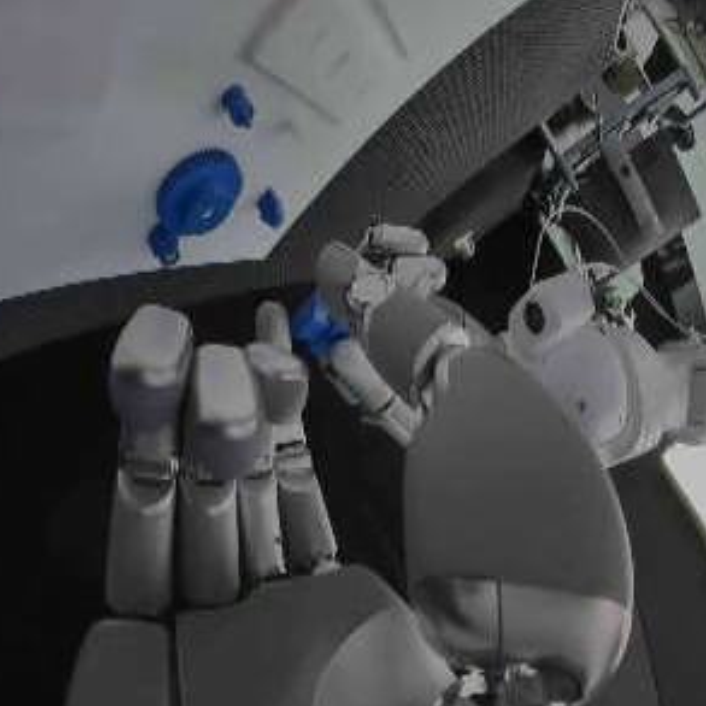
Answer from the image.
When the surface at x=367, y=208 and the surface at x=189, y=39 are compared by camera distance, the farther is the surface at x=367, y=208.
Between the surface at x=273, y=75 and the surface at x=374, y=66, the distance is 8.0 cm.
As far as I can tell, the surface at x=386, y=112 is 26.7 cm from the camera.
In the comparison between the surface at x=297, y=37 and the surface at x=374, y=66, the closer to the camera is the surface at x=297, y=37.
In this photo, of the surface at x=273, y=75 and the surface at x=543, y=148, the more distant one is the surface at x=543, y=148.
Taking depth into account, the surface at x=367, y=208 and the surface at x=189, y=39 are 36.6 cm apart.
